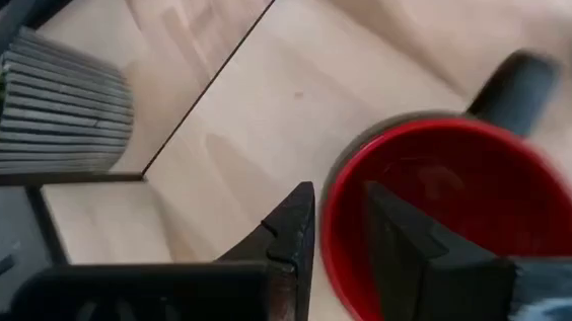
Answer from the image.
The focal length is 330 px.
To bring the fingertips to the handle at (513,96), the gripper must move 0.069m right, 0.027m up and 0.030m forward.
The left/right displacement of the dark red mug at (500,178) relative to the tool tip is 0.065m right.
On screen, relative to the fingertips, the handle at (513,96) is higher.
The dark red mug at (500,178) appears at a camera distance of 0.130m.
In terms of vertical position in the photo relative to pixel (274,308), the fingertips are further up.
